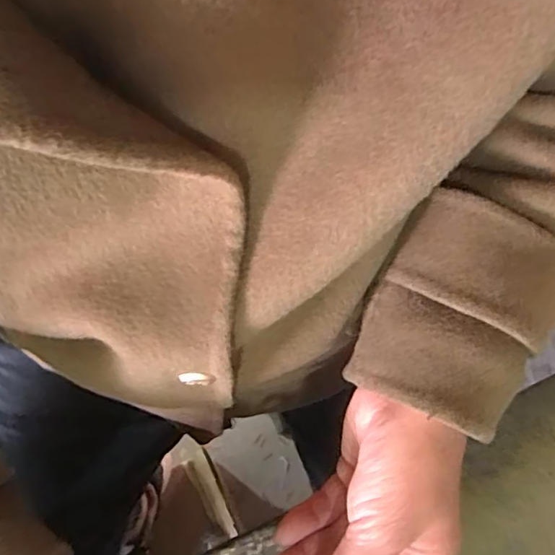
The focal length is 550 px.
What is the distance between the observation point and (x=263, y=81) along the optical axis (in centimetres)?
18.0

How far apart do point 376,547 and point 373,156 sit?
6.67 inches

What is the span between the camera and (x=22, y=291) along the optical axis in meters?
0.249

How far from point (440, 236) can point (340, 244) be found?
7.9cm

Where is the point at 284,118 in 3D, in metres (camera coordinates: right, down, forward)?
(0.003, -0.055, 0.196)

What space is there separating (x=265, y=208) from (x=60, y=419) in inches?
11.15

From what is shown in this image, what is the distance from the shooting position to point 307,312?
0.865ft

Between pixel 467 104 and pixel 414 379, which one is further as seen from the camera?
pixel 414 379

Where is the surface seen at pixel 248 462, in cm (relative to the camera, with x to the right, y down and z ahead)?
(-5.0, 34.0, 99.2)

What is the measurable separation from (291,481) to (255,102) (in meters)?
0.870

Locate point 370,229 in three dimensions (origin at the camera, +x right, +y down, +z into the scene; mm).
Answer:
(34, -17, 195)

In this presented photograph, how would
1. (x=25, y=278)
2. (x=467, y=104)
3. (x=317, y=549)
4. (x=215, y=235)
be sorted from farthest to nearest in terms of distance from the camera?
(x=317, y=549) > (x=25, y=278) > (x=215, y=235) > (x=467, y=104)

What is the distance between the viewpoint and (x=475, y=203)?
0.248 meters

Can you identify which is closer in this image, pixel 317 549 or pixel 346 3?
pixel 346 3

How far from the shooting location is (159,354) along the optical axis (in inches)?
9.13

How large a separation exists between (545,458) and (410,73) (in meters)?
0.255

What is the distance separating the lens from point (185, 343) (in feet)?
0.746

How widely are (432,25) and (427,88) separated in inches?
0.67

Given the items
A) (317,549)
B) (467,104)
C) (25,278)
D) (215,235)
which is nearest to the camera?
(467,104)

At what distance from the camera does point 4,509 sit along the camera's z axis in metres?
0.252

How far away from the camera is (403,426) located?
23.7 cm

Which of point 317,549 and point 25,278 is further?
point 317,549

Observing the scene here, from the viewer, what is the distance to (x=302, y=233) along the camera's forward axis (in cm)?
20.6
